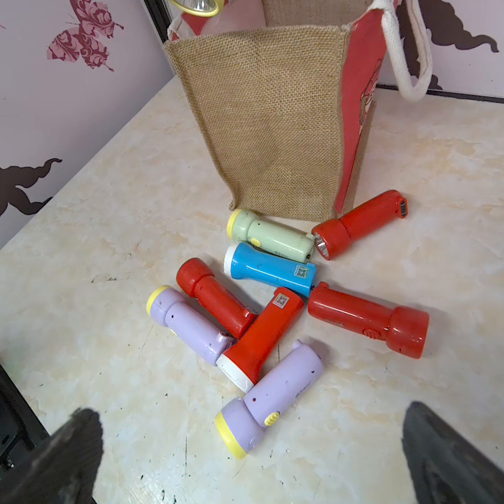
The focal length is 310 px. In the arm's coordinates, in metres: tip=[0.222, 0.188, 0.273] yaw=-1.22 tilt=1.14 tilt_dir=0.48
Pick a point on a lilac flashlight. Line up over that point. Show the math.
Lilac flashlight: at (252, 413)
Spot straight below the gripper: (324, 479)
Gap right in the image ≈ -0.061 m
Gap up in the image ≈ 0.049 m
Image right, in the arm's axes = (cos(yaw), sin(yaw)) = (cos(-1.22), sin(-1.22)) = (0.344, -0.939)
Image up, in the arm's axes = (-sin(yaw), cos(yaw)) = (0.939, 0.344)
Move = gap right × image right + gap up × image up = -0.061 × (0.344, -0.939) + 0.049 × (0.939, 0.344) = (0.025, 0.074) m
Goal = tip + move = (0.222, 0.188) + (0.025, 0.074) = (0.247, 0.262) m
Distance to move = √(0.025² + 0.074²) = 0.078 m
Lined up before the move (within 0.02 m)? 0.078 ≥ 0.02, so no
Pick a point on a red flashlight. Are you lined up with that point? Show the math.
Red flashlight: at (399, 325)
Spot straight below the gripper: (324, 479)
Gap right in the image ≈ 0.094 m
Gap up in the image ≈ 0.116 m
Image right, in the arm's axes = (cos(yaw), sin(yaw)) = (cos(-1.22), sin(-1.22)) = (0.344, -0.939)
Image up, in the arm's axes = (-sin(yaw), cos(yaw)) = (0.939, 0.344)
Move = gap right × image right + gap up × image up = 0.094 × (0.344, -0.939) + 0.116 × (0.939, 0.344) = (0.141, -0.048) m
Goal = tip + move = (0.222, 0.188) + (0.141, -0.048) = (0.363, 0.140) m
Distance to move = √(0.141² + (-0.048)²) = 0.149 m
Lined up (within 0.02 m)? 0.149 ≥ 0.02, so no
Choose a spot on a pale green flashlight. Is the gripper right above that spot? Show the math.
Pale green flashlight: at (273, 238)
Spot straight below the gripper: (324, 479)
Gap right in the image ≈ -0.031 m
Gap up in the image ≈ 0.244 m
Image right, in the arm's axes = (cos(yaw), sin(yaw)) = (cos(-1.22), sin(-1.22)) = (0.344, -0.939)
Image up, in the arm's axes = (-sin(yaw), cos(yaw)) = (0.939, 0.344)
Move = gap right × image right + gap up × image up = -0.031 × (0.344, -0.939) + 0.244 × (0.939, 0.344) = (0.218, 0.113) m
Goal = tip + move = (0.222, 0.188) + (0.218, 0.113) = (0.440, 0.301) m
Distance to move = √(0.218² + 0.113²) = 0.246 m
Lined up (within 0.02 m)? 0.246 ≥ 0.02, so no
